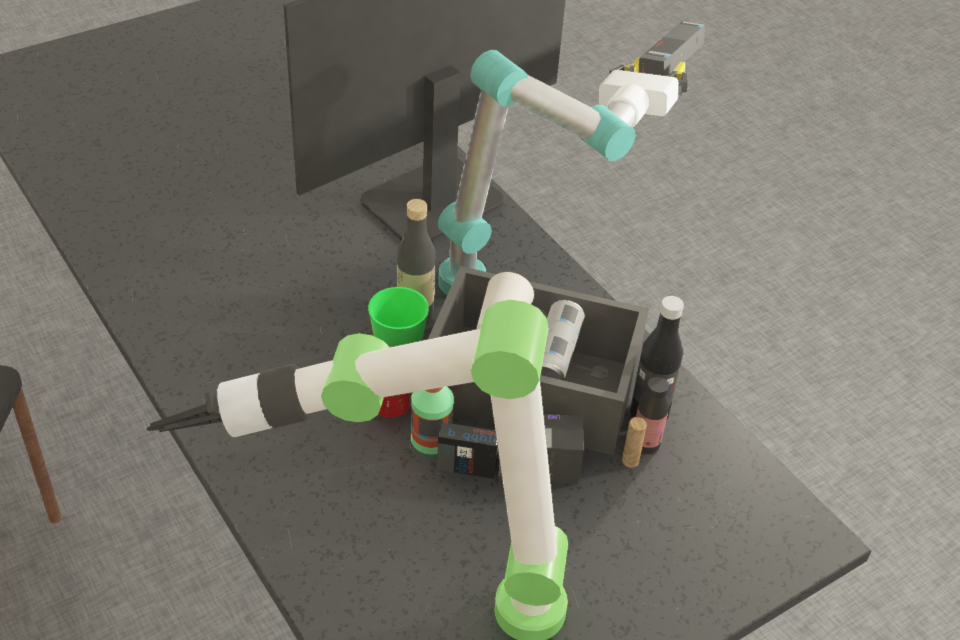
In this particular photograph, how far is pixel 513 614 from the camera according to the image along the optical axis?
5.324ft

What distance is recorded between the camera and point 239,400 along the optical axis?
147.9cm

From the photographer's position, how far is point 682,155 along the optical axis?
3816 mm

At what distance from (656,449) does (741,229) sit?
1.833m

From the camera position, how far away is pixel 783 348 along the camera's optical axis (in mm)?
3247

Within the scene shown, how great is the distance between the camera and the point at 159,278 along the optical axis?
2089 mm

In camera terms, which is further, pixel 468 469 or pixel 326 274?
pixel 326 274

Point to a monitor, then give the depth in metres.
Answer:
[402, 88], 2.039 metres

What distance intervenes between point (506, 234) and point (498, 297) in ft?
1.147

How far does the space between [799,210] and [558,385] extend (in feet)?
6.790

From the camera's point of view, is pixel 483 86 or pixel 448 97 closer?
pixel 483 86

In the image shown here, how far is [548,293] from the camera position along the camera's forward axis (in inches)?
76.32

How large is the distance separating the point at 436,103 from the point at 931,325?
182.7 centimetres

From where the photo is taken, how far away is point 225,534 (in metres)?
2.755

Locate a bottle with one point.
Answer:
[430, 417]

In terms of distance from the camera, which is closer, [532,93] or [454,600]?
[454,600]

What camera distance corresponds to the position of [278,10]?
2699 millimetres

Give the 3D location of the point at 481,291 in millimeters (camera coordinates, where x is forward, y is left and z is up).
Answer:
(1975, -2, 45)

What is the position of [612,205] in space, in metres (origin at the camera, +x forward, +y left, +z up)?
(3.630, -0.382, 0.330)
